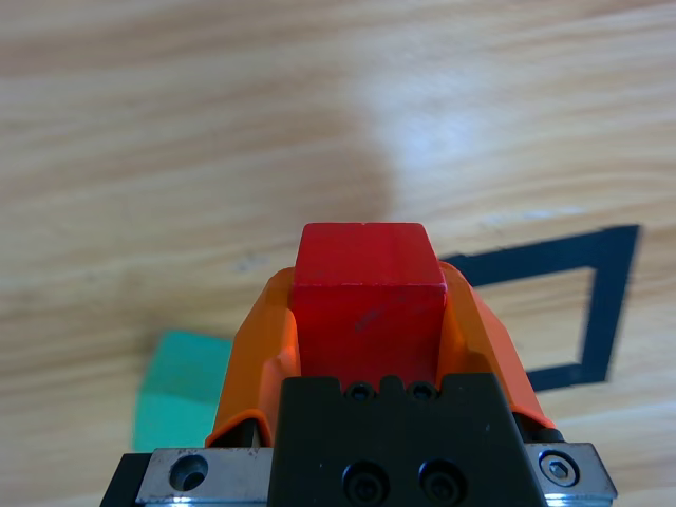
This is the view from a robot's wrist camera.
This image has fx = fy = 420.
Point (330,268) or point (598,247): which one is nearer the camera?
A: point (330,268) B: point (598,247)
=> A
What's the z-distance of the tape square at (576,306) from the camera?
A: 209 millimeters B: 397 millimeters
=> A
I need to know: is point (193,32) over 200 millimeters from the camera?
A: No B: Yes
=> A
Point (230,176): more than 80 millimeters from the lens or not?
A: No B: Yes
=> B
What distance separates point (154,188) from the camera?
A: 168 millimeters B: 115 millimeters
=> A
Give the depth of point (59,181) relative to the camera.
A: 110 millimeters B: 248 millimeters C: 165 millimeters
=> C
For this image, determine the depth of point (34,57).
A: 95 millimeters B: 144 millimeters
=> B
